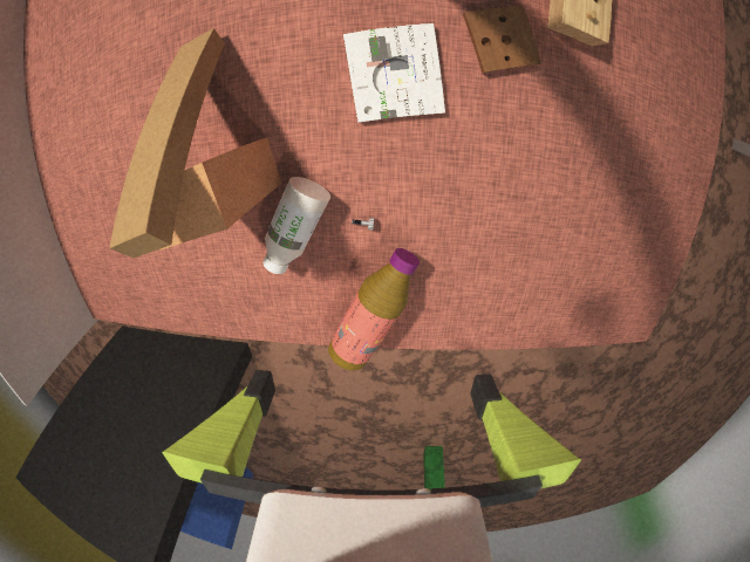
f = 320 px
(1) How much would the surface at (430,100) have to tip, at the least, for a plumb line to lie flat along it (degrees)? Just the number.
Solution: 90
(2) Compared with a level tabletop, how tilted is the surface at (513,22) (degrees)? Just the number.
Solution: 0
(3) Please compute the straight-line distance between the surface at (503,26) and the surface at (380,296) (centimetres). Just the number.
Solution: 31
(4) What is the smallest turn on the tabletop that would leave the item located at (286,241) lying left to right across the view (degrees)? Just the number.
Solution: 61
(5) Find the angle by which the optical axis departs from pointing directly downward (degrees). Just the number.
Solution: 33
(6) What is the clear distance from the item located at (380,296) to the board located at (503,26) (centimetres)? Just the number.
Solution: 21
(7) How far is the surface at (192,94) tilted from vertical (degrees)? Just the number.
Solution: 0
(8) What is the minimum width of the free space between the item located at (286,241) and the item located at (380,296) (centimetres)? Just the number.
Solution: 8
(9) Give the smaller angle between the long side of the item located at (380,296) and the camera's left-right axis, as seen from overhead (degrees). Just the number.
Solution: 65
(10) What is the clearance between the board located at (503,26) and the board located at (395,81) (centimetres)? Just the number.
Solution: 3
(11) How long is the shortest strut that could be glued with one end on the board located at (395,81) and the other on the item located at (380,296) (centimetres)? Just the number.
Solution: 14
